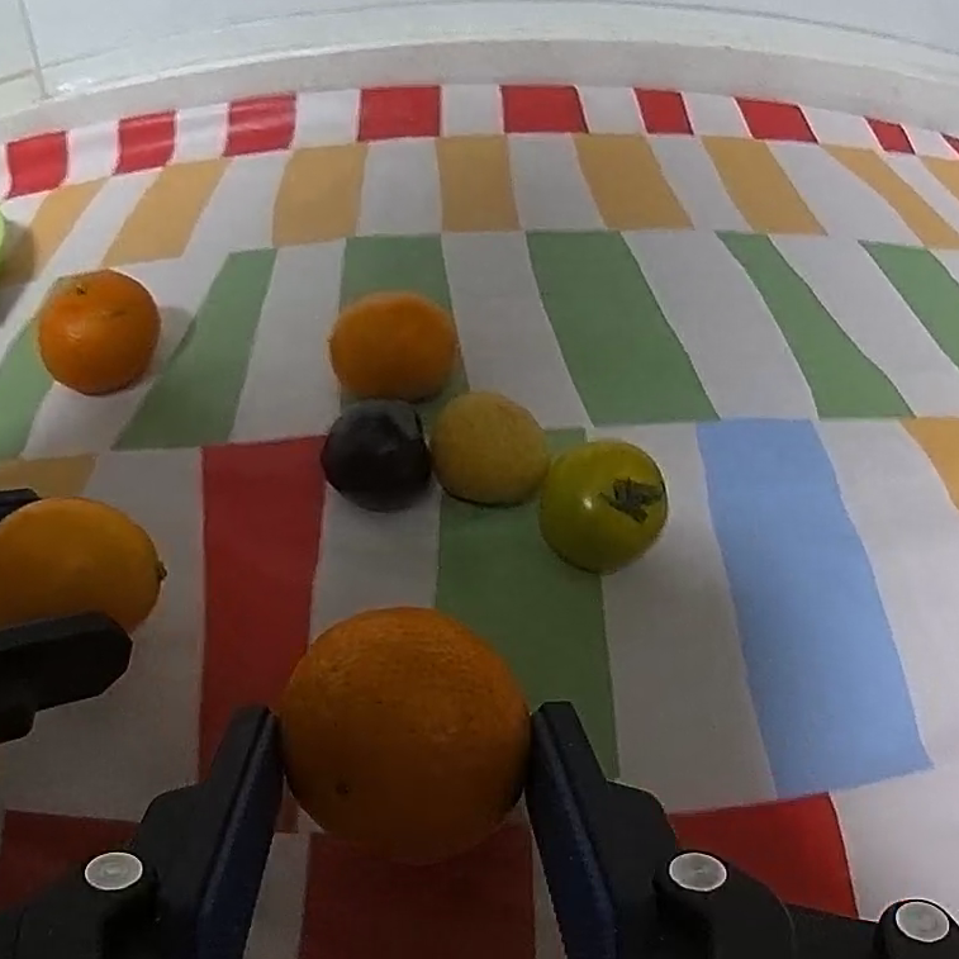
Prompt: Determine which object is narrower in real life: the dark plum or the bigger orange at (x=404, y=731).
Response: the dark plum

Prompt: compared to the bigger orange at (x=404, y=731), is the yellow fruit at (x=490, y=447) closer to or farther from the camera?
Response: farther

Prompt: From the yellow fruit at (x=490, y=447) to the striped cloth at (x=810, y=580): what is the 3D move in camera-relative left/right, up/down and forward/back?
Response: right: 7.7 cm, then down: 3.1 cm, then back: 1.2 cm

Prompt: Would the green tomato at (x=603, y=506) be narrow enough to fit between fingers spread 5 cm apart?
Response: yes

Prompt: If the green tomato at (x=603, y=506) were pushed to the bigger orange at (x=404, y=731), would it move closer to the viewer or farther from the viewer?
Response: closer

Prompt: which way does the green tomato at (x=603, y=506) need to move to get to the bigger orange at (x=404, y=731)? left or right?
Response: left

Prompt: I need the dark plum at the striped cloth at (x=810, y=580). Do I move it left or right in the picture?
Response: right

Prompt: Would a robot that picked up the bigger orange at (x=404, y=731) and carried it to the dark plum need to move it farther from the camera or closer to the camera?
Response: farther

